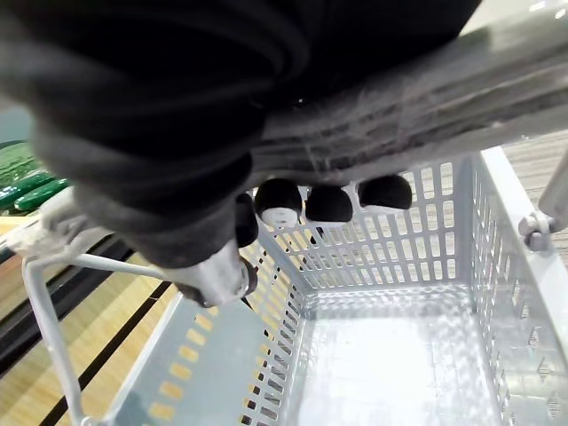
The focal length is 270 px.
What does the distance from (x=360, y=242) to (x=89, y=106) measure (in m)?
0.30

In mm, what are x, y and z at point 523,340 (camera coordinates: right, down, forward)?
(136, 64, 146)

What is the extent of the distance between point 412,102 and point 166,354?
0.23 meters

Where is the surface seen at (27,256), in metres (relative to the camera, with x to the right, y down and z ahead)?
(-0.089, 0.012, 0.095)

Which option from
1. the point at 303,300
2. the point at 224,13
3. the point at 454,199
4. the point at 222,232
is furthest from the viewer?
the point at 303,300

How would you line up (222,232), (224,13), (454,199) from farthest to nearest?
(454,199), (222,232), (224,13)

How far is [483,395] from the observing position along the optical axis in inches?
9.64

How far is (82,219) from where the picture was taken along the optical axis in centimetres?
8.3

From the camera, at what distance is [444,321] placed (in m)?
0.30

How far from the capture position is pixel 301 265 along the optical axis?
367 mm

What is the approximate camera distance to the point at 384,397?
0.920 feet

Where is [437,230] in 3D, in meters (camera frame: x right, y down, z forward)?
(0.162, 0.007, 0.273)

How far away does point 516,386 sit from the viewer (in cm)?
18.1

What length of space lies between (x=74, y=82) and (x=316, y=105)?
0.05 meters

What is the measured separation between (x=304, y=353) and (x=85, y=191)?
1.135 ft

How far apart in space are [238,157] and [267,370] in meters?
0.30

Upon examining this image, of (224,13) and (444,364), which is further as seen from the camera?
(444,364)

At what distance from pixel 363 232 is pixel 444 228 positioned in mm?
77

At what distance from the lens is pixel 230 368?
0.26 m

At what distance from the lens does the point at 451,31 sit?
0.181 feet

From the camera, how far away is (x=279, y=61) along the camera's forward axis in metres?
0.05

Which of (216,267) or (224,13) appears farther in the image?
(216,267)
